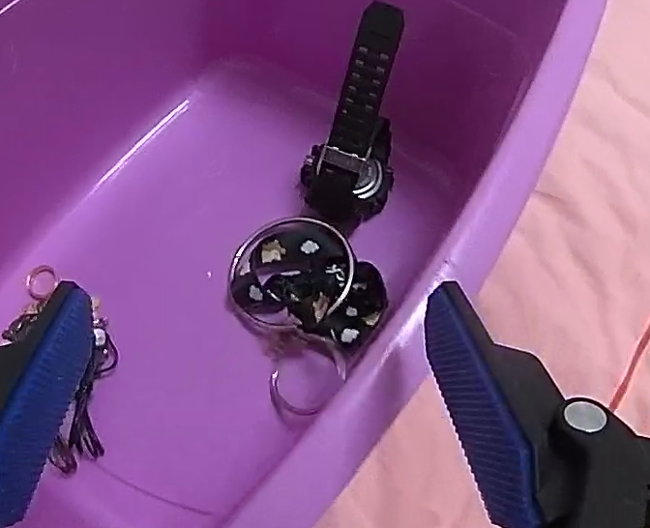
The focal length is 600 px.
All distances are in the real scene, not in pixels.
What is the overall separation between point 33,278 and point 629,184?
1.283 feet

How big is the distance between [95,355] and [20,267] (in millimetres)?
79

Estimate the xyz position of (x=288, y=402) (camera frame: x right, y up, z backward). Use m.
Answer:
(-0.018, -0.075, -0.316)

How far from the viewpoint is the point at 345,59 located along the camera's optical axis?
35.7cm

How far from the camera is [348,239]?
13.94 inches

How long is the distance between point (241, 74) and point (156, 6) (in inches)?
3.49

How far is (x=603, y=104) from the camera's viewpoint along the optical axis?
1.279 ft

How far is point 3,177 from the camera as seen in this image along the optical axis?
296 millimetres

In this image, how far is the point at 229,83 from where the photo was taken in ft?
1.303

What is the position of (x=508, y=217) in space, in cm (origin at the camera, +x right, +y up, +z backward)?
(5.1, 1.2, -16.1)

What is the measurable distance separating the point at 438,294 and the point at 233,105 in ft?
0.993

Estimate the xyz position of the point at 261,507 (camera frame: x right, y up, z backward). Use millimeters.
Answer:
(-13, -56, -127)

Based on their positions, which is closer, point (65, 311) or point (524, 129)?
point (65, 311)

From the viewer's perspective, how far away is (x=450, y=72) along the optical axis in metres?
0.315

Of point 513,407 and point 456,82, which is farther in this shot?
point 456,82

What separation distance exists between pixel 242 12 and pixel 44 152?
6.26 inches

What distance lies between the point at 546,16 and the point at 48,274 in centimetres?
31.1

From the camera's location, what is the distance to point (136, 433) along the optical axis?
1.006ft

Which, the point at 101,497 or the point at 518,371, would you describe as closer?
the point at 518,371

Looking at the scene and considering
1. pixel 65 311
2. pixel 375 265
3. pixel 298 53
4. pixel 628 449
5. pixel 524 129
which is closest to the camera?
pixel 628 449

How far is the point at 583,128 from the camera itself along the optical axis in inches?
15.03

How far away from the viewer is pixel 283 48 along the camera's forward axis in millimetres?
378

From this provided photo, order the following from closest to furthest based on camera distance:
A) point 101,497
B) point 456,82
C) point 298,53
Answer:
point 101,497 → point 456,82 → point 298,53
